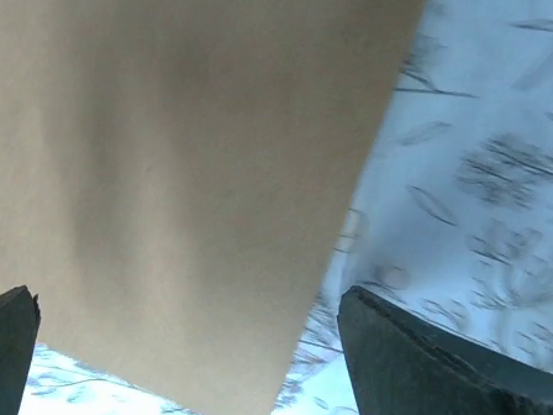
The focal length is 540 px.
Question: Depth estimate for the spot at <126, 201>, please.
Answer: 0.160 meters

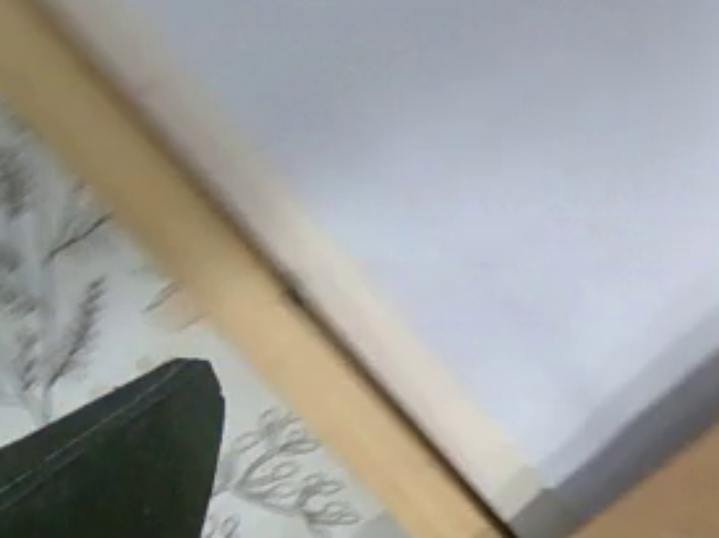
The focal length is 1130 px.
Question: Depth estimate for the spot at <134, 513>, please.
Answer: 0.124 meters

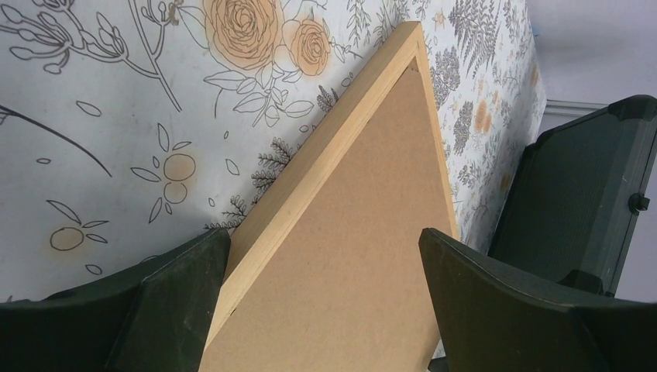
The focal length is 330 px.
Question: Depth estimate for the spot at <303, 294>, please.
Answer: 0.197 meters

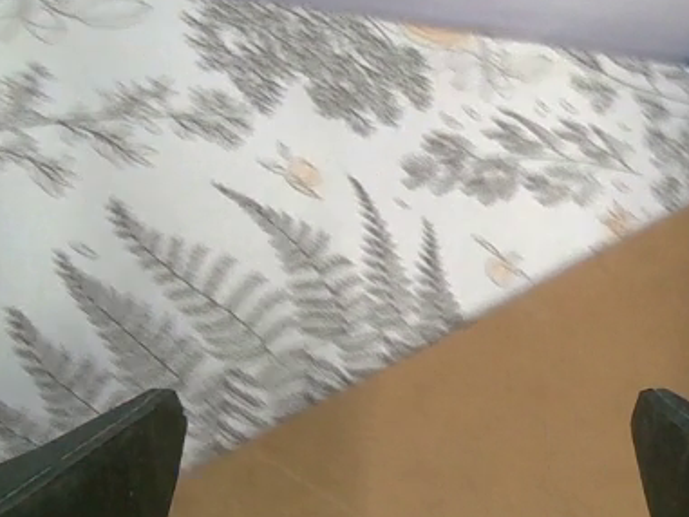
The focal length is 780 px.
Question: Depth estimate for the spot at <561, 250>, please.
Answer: 0.273 meters

